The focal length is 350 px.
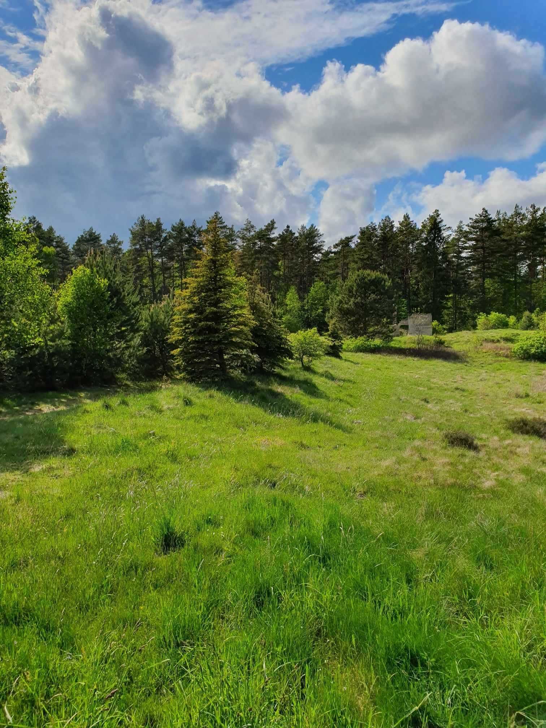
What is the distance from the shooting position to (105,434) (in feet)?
25.4

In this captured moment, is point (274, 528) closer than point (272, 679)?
No

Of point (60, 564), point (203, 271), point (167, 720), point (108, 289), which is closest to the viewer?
point (167, 720)

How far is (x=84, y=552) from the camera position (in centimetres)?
338

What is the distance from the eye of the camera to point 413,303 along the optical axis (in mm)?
65062

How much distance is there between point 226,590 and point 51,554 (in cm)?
181

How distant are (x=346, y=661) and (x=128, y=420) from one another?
8.19 metres

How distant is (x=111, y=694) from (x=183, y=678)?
1.35 feet

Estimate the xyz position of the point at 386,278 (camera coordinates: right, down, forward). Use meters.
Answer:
(15.66, -11.76, 47.84)

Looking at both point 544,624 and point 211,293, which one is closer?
point 544,624

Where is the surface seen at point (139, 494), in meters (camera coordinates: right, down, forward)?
(-1.95, 1.91, 5.06)

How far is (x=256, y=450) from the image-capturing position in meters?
7.97

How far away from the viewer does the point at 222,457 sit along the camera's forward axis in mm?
7234

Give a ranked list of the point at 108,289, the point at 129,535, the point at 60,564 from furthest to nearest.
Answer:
1. the point at 108,289
2. the point at 129,535
3. the point at 60,564

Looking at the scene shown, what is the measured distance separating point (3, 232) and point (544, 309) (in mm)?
71288

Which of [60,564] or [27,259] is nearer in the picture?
[60,564]

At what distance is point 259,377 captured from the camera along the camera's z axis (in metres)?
17.7

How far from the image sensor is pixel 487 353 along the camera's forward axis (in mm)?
36406

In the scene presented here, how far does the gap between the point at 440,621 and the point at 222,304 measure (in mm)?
14649

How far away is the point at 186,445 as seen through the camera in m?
7.70

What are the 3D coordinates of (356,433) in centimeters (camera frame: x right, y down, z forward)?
(273, 228, 1130)

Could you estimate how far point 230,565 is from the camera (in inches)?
128

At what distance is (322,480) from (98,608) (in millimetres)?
4609
